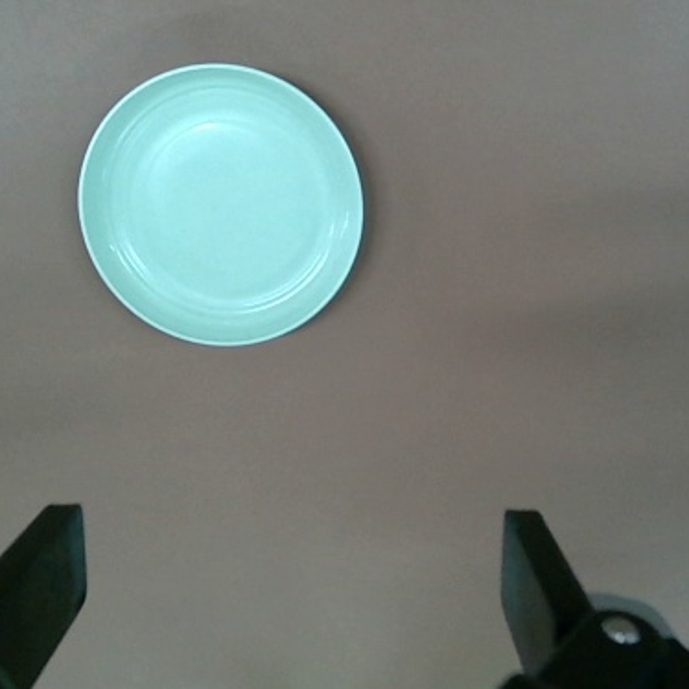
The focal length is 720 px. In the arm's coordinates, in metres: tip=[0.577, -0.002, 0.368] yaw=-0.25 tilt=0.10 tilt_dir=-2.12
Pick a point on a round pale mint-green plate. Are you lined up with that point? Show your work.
Round pale mint-green plate: pixel (221, 194)
Going straight down, the gripper lands at: (342, 244)
Gap right in the image ≈ -0.087 m
Gap up in the image ≈ 0.034 m
Image right, in the arm's axes = (cos(yaw), sin(yaw)) = (cos(-0.25), sin(-0.25)) = (0.969, -0.247)
Image up, in the arm's axes = (-sin(yaw), cos(yaw)) = (0.247, 0.969)
Move = gap right * image right + gap up * image up = -0.087 * (0.969, -0.247) + 0.034 * (0.247, 0.969) = (-0.076, 0.054) m
New position = tip + move = (0.577, -0.002) + (-0.076, 0.054) = (0.501, 0.052) m
Distance to move = sqrt((-0.076)^2 + 0.054^2) = 0.093 m
Lined up (within 0.02 m)? 0.093 >= 0.02, so no
